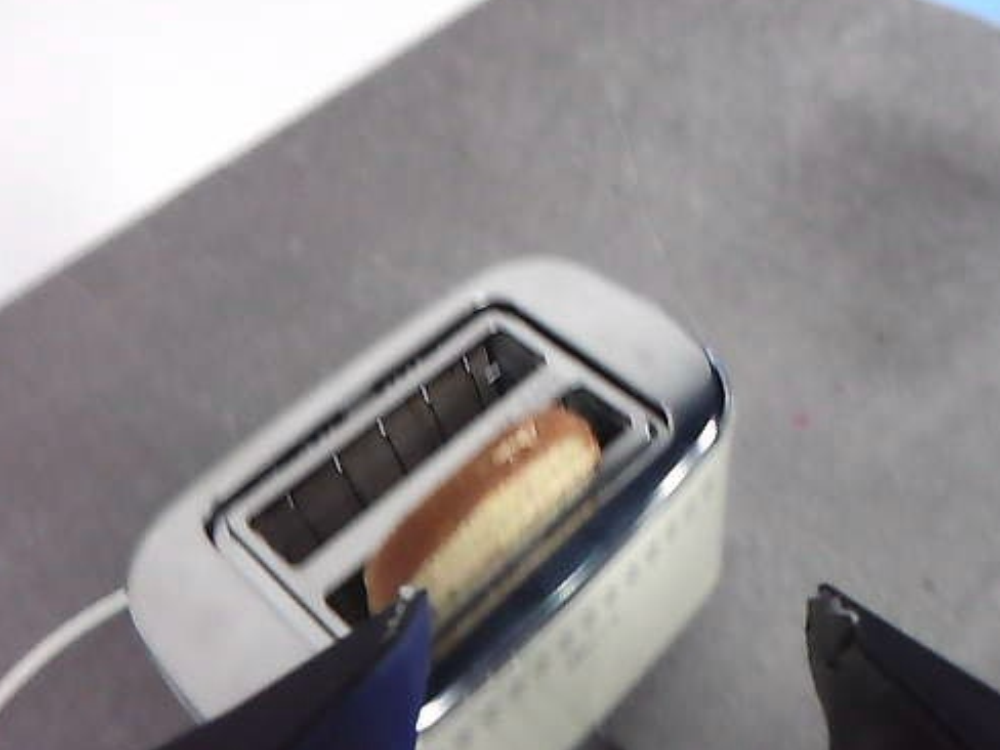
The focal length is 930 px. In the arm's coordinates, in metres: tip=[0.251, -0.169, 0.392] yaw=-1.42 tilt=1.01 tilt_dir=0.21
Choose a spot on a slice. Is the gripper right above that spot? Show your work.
Slice: pixel (484, 521)
Where the gripper would land: below the image
Offset right in the image ≈ -0.066 m
Offset up in the image ≈ 0.122 m
Image right, in the arm's axes = (cos(yaw), sin(yaw)) = (cos(-1.42), sin(-1.42)) = (0.150, -0.989)
Image up, in the arm's axes = (-sin(yaw), cos(yaw)) = (0.989, 0.150)
Move = offset right × image right + offset up × image up = -0.066 × (0.150, -0.989) + 0.122 × (0.989, 0.150) = (0.111, 0.084) m
Target = tip + move = (0.251, -0.169) + (0.111, 0.084) = (0.362, -0.085) m
Distance to move = √(0.111² + 0.084²) = 0.139 m
Lined up (within 0.02 m)? 0.139 ≥ 0.02, so no
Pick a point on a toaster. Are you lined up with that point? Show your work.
Toaster: pixel (562, 595)
Where the gripper would land: below the image
Offset right in the image ≈ -0.040 m
Offset up in the image ≈ 0.106 m
Image right, in the arm's axes = (cos(yaw), sin(yaw)) = (cos(-1.42), sin(-1.42)) = (0.150, -0.989)
Image up, in the arm's axes = (-sin(yaw), cos(yaw)) = (0.989, 0.150)
Move = offset right × image right + offset up × image up = -0.040 × (0.150, -0.989) + 0.106 × (0.989, 0.150) = (0.099, 0.055) m
Target = tip + move = (0.251, -0.169) + (0.099, 0.055) = (0.350, -0.114) m
Distance to move = √(0.099² + 0.055²) = 0.113 m
Lined up (within 0.02 m)? 0.113 ≥ 0.02, so no
